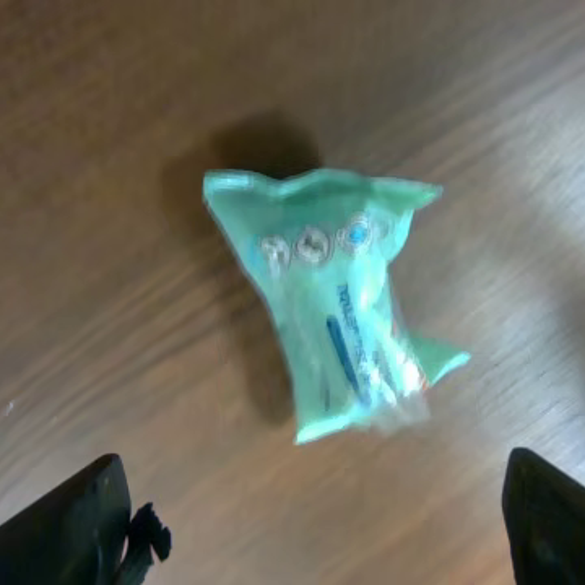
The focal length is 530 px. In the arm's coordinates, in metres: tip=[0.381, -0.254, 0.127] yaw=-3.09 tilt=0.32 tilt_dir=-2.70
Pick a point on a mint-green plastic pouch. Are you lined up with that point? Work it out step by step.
Mint-green plastic pouch: at (316, 226)
Where the gripper would land: (223, 272)
Error right in the picture ≈ 0.027 m
Error up in the picture ≈ 0.026 m
Picture right, in the arm's axes = (cos(yaw), sin(yaw)) = (cos(-3.09), sin(-3.09)) = (-0.999, -0.052)
Picture up, in the arm's axes = (-sin(yaw), cos(yaw)) = (0.052, -0.999)
Move = error right × picture right + error up × picture up = 0.027 × (-0.999, -0.052) + 0.026 × (0.052, -0.999) = (-0.026, -0.027) m
New position = tip + move = (0.381, -0.254) + (-0.026, -0.027) = (0.355, -0.281) m
Length of the move = √((-0.026)² + (-0.027)²) = 0.037 m
Lined up (within 0.02 m)? 0.037 ≥ 0.02, so no
